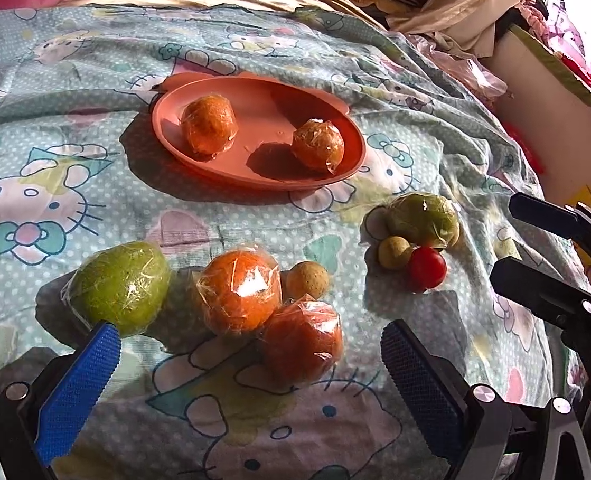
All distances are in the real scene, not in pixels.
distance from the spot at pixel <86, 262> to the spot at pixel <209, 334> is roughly 3 inches
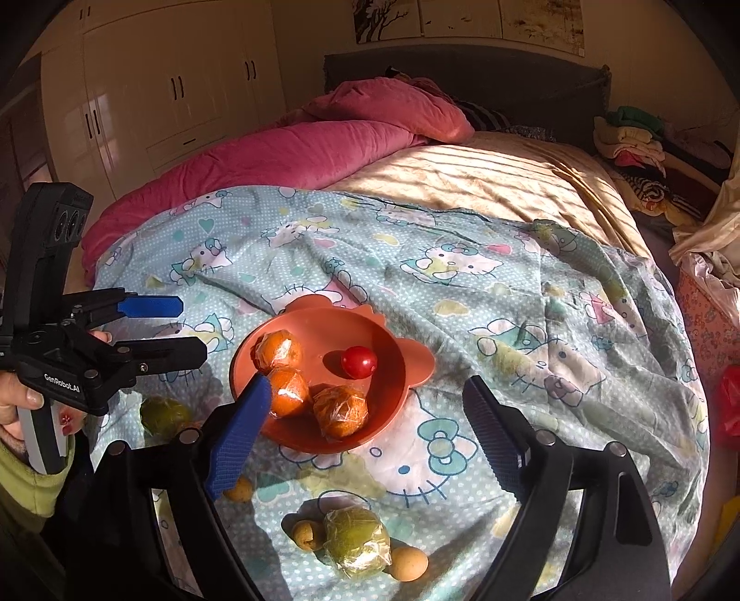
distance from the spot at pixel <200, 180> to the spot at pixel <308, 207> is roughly 10 inches
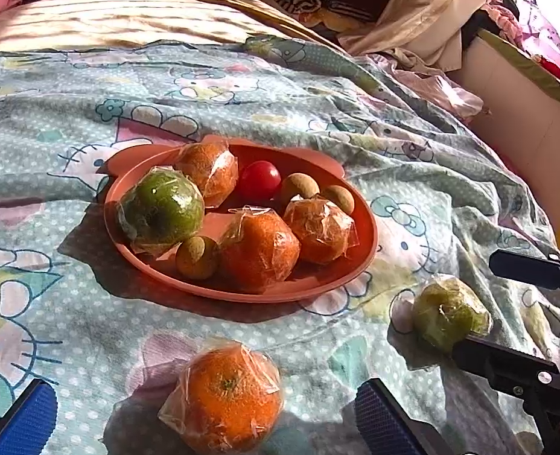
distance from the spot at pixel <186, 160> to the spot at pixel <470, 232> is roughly 10 inches
